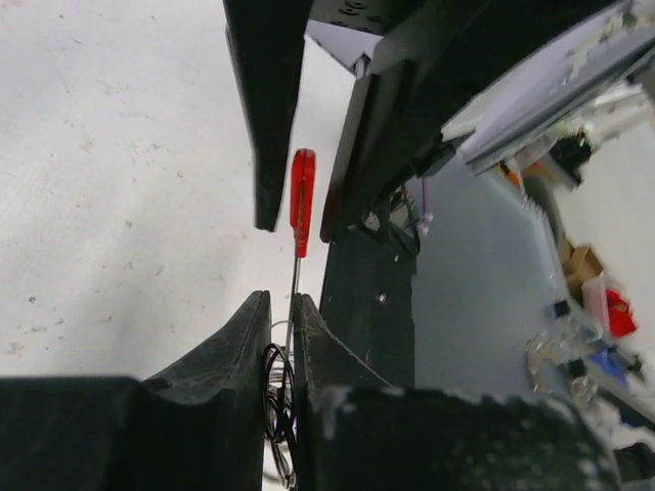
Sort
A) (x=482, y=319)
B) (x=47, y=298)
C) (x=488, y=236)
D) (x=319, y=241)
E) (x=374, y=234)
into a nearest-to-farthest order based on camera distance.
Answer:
(x=47, y=298) < (x=319, y=241) < (x=374, y=234) < (x=482, y=319) < (x=488, y=236)

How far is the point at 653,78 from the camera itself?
76.2 centimetres

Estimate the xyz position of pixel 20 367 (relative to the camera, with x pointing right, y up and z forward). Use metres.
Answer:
(-0.185, -0.074, 0.252)

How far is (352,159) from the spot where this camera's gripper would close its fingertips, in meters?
0.056

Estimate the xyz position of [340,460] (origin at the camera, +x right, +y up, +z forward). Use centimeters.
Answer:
(0.1, -1.5, 3.0)

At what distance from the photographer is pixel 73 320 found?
284 millimetres

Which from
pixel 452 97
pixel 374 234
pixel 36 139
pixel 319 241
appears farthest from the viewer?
pixel 374 234

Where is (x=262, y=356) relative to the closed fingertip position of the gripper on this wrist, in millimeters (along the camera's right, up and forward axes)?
(1, -6, -51)

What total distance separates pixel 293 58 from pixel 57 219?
0.910 ft

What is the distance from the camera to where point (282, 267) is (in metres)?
0.434

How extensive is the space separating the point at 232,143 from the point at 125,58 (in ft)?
0.432

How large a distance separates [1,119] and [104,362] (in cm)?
19.9

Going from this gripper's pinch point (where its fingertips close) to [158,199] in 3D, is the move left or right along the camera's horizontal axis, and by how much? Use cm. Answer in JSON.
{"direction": "left", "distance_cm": 13.1}

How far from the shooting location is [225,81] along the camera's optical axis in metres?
0.512

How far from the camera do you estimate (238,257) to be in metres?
0.404

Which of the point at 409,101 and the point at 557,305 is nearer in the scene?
the point at 409,101

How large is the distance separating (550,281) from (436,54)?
88.4 cm

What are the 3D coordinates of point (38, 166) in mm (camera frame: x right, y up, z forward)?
(-216, 60, 316)

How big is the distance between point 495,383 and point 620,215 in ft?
6.559

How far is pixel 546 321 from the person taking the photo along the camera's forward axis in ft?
2.574

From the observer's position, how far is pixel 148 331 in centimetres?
31.4

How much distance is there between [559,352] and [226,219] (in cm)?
63.2

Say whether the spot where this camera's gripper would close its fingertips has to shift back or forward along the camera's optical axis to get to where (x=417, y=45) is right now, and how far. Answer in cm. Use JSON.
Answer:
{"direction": "back", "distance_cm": 2.4}

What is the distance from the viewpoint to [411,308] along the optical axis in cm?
54.0

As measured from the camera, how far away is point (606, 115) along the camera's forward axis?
137.7cm

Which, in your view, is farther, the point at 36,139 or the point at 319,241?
the point at 319,241

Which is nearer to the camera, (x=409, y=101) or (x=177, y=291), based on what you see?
(x=409, y=101)
